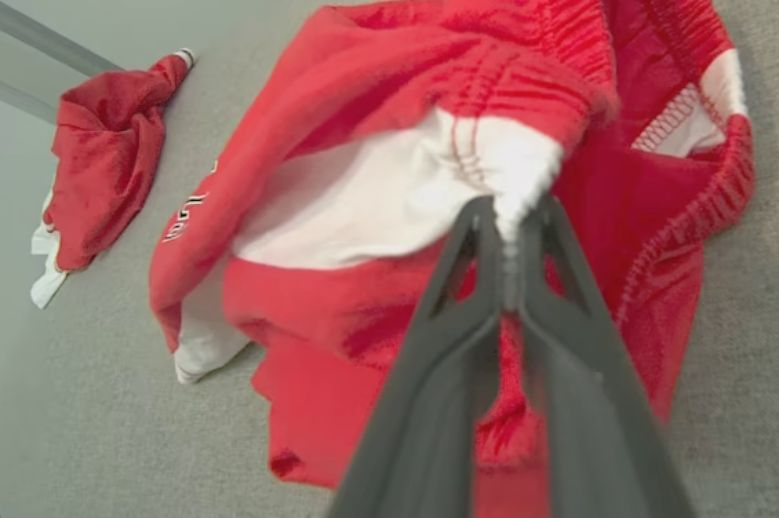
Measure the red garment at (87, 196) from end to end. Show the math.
Real span ≈ 15.7 cm
Edge pixels: (64, 268), (129, 71)
Span in pixels = √((129 − 64)² + (268 − 71)²) = 207 px
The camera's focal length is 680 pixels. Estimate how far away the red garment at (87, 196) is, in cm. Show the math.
Distance from the camera = focal length × real span ÷ span in pixels = 680 × 15.7 ÷ 207 = 51.6 cm
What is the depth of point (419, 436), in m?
0.065
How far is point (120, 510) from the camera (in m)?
0.334
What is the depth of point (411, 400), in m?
0.068
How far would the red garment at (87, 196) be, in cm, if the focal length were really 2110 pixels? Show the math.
Distance from the camera = focal length × real span ÷ span in pixels = 2110 × 15.7 ÷ 207 = 160.0 cm
